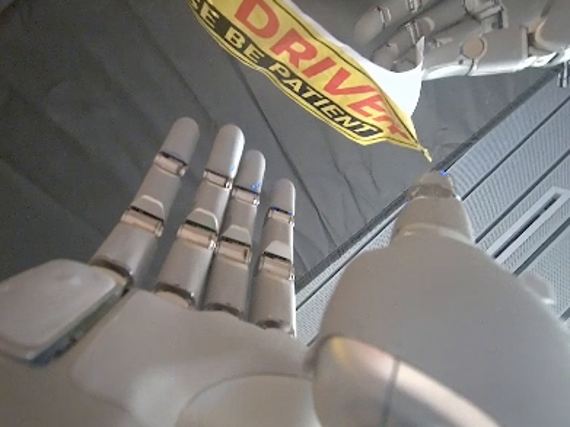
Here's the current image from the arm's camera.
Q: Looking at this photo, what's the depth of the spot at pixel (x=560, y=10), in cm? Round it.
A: Approximately 21 cm.
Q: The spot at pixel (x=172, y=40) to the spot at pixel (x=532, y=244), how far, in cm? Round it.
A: roughly 147 cm
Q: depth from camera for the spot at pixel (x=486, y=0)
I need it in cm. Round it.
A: Looks like 25 cm.
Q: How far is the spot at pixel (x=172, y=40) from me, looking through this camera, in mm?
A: Looks like 510 mm.
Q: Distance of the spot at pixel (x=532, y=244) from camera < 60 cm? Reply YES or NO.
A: NO.
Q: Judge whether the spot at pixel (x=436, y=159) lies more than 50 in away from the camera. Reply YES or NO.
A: NO.
